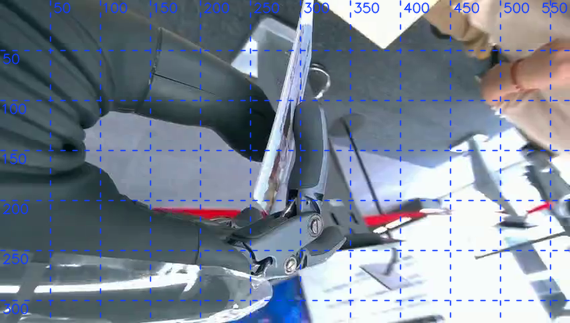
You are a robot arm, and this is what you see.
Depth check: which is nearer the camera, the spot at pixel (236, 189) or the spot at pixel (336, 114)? The spot at pixel (336, 114).
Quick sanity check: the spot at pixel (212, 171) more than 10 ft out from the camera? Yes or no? No.
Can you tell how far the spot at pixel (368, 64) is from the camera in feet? 5 ft.
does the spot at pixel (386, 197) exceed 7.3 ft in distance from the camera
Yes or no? Yes.
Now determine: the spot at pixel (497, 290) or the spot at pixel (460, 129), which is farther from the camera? The spot at pixel (497, 290).
